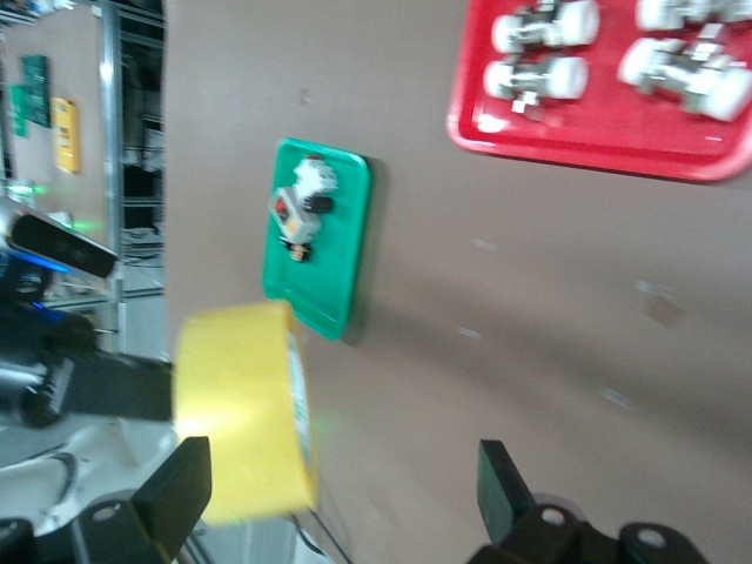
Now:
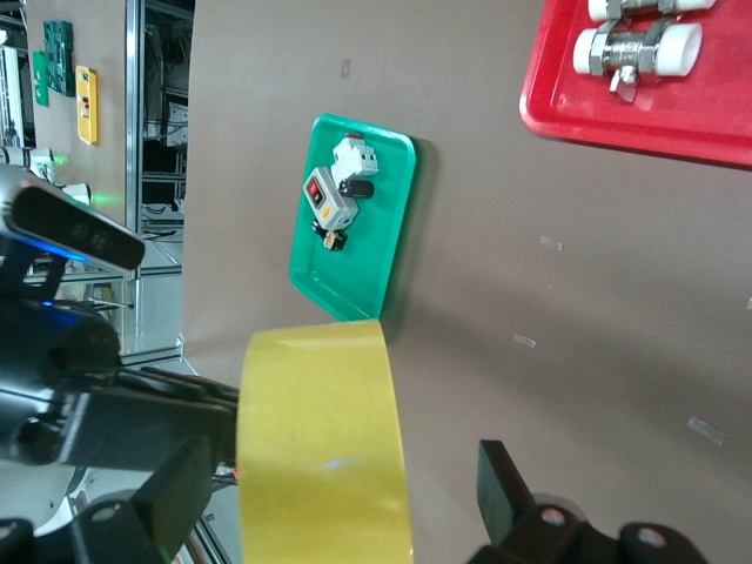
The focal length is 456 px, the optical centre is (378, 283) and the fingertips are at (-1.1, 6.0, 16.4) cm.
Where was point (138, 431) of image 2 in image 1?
[113, 390]
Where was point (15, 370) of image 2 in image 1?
[15, 352]
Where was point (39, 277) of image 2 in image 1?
[30, 289]
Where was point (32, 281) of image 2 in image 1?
[25, 291]
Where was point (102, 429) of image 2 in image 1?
[85, 392]
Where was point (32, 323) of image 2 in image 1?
[26, 318]
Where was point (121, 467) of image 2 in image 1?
[101, 416]
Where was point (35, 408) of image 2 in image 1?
[32, 380]
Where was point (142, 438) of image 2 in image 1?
[116, 395]
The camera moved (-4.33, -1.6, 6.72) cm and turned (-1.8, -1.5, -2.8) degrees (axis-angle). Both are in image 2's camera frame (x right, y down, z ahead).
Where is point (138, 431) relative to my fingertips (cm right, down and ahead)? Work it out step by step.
Same point in image 1: (113, 390)
Lens distortion: small
With the camera's turn undone = (113, 390) rotated by (1.8, 1.5, 2.8) degrees = (126, 361)
Parallax in y = 361 - 431 = -70 px
Pixels from centre = 361 - 283 = 78 px
Depth = (focal length × move down - pixels from centre × move ahead) / parallax = (456 × (-1.6) - 78 × 6.72) / (-70) = (-729.6 - 524.16) / (-70) = -1253.76 / (-70) = 17.9 cm
Right of the camera ≈ -9.6 cm
Down from the camera ≈ 5.9 cm
From the fingertips = (right, down, depth) - fingertips = (-9.6, 5.9, 17.9) - (-1.1, 6.0, 16.4) = (-8.5, -0.1, 1.5) cm
Between the fingers? no
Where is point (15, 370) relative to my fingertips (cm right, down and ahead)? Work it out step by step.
Same point in image 1: (15, 352)
Lens distortion: small
With the camera's turn undone = (15, 352) rotated by (1.8, 1.5, 2.8) degrees = (33, 319)
Parallax in y = 319 - 370 = -51 px
Pixels from centre = 319 - 283 = 36 px
Depth = (focal length × move down - pixels from centre × move ahead) / parallax = (456 × (-1.6) - 36 × 6.72) / (-51) = (-729.6 - 241.92) / (-51) = -971.52 / (-51) = 19.0 cm
Right of the camera ≈ -15.3 cm
Down from the camera ≈ 3.7 cm
From the fingertips = (right, down, depth) - fingertips = (-15.3, 3.7, 19.0) - (-1.1, 6.0, 16.4) = (-14.2, -2.3, 2.6) cm
Between the fingers? no
